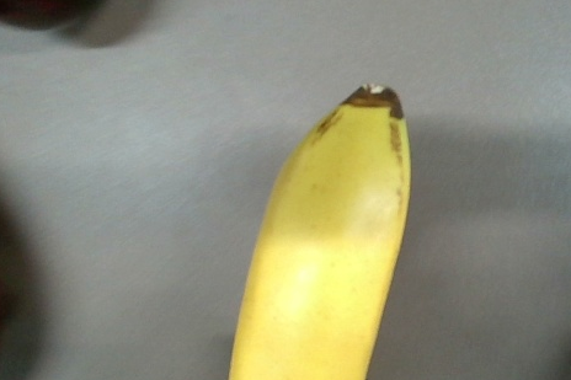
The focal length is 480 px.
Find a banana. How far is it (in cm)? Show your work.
Position in the image: (326, 251)
Endpoints: (244, 295), (378, 323)
Size in pixels = sqrt((378 - 244)^2 + (323 - 295)^2) = 137 px
True size: about 3.5 cm
Distance from the camera = focal length * true size / size in pixels = 480 * 3.5 / 137 = 12.3 cm
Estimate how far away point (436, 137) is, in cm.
18.2
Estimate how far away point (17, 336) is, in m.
0.201
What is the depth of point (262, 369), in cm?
12.0
